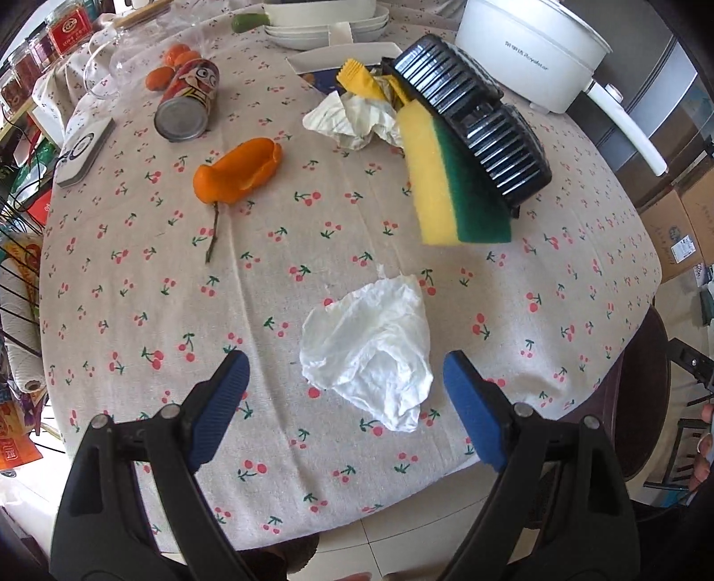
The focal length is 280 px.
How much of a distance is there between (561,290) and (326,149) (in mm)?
212

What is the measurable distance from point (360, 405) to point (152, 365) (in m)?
0.130

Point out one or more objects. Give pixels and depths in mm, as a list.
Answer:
- crumpled tissue [371,349]: 132 mm

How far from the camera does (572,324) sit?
149 millimetres

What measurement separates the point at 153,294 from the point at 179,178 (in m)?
0.097

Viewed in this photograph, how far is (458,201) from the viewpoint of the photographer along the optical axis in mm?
121

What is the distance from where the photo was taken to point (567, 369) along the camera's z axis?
13.5 centimetres

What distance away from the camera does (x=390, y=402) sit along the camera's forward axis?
13.3 cm

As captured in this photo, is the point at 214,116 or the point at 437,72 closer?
the point at 437,72

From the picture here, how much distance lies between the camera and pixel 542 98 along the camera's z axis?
0.245 meters

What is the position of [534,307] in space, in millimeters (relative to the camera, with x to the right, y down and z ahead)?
(127, 18, 152)

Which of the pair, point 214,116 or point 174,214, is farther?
point 214,116

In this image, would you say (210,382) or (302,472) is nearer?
(210,382)

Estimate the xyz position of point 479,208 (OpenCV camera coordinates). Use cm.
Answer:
(6.7, -3.6, 12.2)

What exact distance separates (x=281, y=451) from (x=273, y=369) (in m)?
0.048

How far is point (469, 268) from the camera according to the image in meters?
0.174

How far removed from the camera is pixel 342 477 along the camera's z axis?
0.405ft

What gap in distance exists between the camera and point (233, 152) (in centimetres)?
16.5
